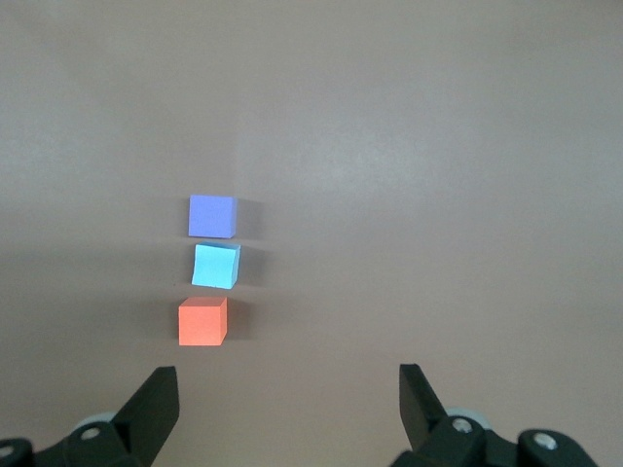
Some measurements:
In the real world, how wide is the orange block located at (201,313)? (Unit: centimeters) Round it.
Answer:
7cm
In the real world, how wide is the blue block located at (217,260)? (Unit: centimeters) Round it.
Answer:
6cm
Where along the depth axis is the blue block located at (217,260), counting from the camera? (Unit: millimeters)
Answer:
557mm
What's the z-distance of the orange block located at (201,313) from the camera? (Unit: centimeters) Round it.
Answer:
56cm
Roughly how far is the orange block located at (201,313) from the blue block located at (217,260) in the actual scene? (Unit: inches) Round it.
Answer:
3in
